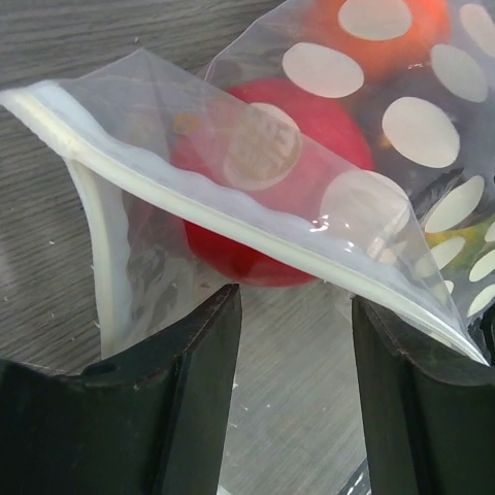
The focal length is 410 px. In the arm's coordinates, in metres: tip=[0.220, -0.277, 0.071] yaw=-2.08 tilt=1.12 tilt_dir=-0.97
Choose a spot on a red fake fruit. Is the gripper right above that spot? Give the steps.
Red fake fruit: pixel (272, 164)
Spot straight below the gripper: (295, 295)
Error right in the picture ≈ -0.028 m
Error up in the picture ≈ 0.040 m
Picture right, in the arm's axes = (cos(yaw), sin(yaw)) = (cos(-2.08), sin(-2.08)) = (-0.487, -0.873)
Picture up, in the arm's axes = (-sin(yaw), cos(yaw)) = (0.873, -0.487)
Move = error right × picture right + error up × picture up = -0.028 × (-0.487, -0.873) + 0.040 × (0.873, -0.487) = (0.049, 0.005) m
Goal = tip + move = (0.220, -0.277) + (0.049, 0.005) = (0.269, -0.272) m
Length of the move = √(0.049² + 0.005²) = 0.049 m
Lined up (within 0.02 m)? 0.049 ≥ 0.02, so no
